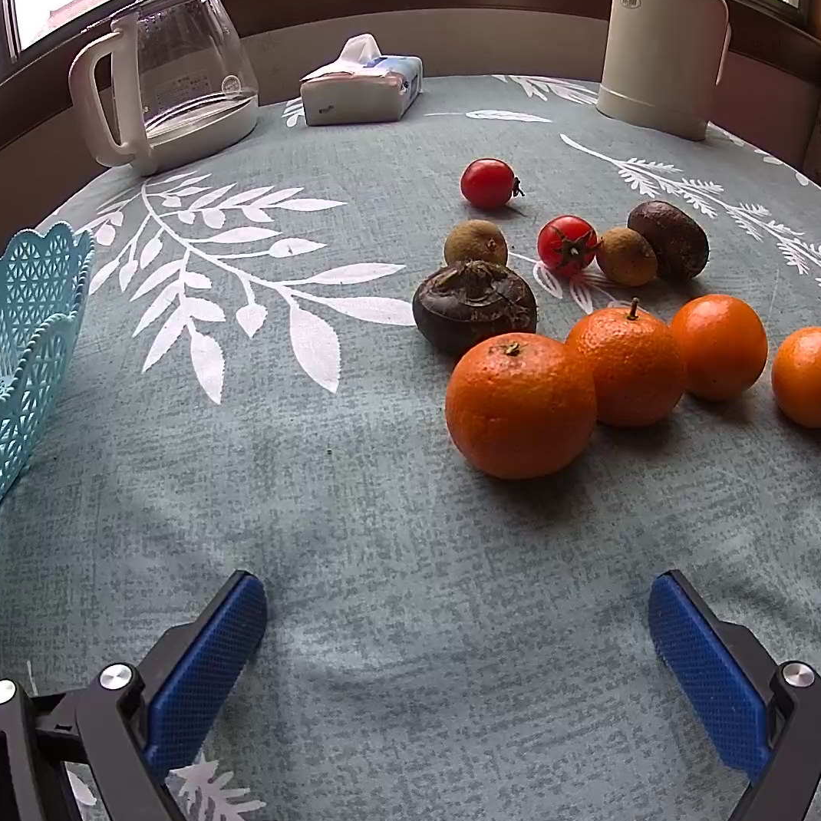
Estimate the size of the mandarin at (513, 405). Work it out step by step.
Actual size ~ 3.8 cm
Opposite edges: (445, 405), (596, 405)
Size in pixels = 596 - 445 = 151 px
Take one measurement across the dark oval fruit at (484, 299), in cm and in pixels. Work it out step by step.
Actual size ~ 4.2 cm
Opposite edges: (415, 321), (529, 286)
Size in pixels = sqrt((529 - 415)**2 + (321 - 286)**2) = 119 px
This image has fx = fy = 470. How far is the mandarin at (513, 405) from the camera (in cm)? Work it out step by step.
Depth = focal length * actual size / size in pixels = 470 * 3.8 / 151 = 11.8 cm
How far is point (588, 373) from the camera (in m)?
0.119
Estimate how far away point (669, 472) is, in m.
0.130
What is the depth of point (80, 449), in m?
0.134
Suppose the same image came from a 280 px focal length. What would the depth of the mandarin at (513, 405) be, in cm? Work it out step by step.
Depth = focal length * actual size / size in pixels = 280 * 3.8 / 151 = 7.0 cm
